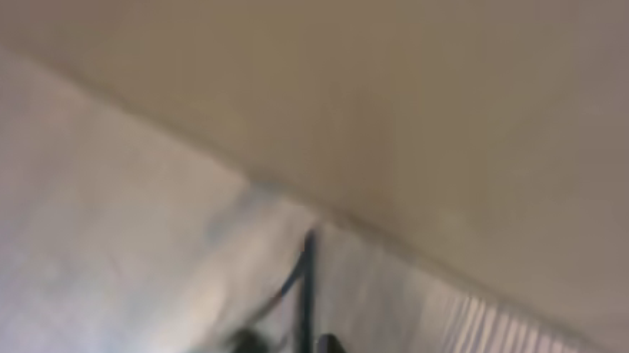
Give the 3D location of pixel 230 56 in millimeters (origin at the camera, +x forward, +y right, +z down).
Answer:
(207, -37, -53)

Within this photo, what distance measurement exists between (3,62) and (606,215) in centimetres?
35.0

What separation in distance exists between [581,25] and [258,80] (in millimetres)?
130

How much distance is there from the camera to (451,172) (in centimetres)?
20.5

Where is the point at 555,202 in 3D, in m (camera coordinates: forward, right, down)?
(0.191, 0.098, 0.011)

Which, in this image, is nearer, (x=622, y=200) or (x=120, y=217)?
(x=622, y=200)

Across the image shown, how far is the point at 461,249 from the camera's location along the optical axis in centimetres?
25.7

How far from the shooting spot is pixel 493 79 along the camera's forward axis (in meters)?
0.155

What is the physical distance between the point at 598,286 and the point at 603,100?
4.86 inches

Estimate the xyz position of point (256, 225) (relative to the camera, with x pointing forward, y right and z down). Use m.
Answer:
(0.281, -0.035, 0.030)

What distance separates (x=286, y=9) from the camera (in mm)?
170

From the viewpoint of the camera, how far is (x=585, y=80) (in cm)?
14.1

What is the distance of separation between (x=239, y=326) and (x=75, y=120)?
0.165m

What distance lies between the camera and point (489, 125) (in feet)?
0.566

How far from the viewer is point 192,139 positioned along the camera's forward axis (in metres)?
0.294

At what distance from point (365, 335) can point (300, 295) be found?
43 millimetres

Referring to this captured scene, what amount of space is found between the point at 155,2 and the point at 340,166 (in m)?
0.116

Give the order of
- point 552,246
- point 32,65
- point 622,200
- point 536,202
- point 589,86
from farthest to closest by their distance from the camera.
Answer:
1. point 32,65
2. point 552,246
3. point 536,202
4. point 622,200
5. point 589,86

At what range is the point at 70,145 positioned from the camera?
11.12 inches

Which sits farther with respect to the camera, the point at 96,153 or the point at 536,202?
the point at 96,153

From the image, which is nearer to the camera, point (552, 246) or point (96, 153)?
point (552, 246)

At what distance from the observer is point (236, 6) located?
0.180 meters

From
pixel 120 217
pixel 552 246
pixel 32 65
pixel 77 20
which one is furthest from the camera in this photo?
pixel 32 65
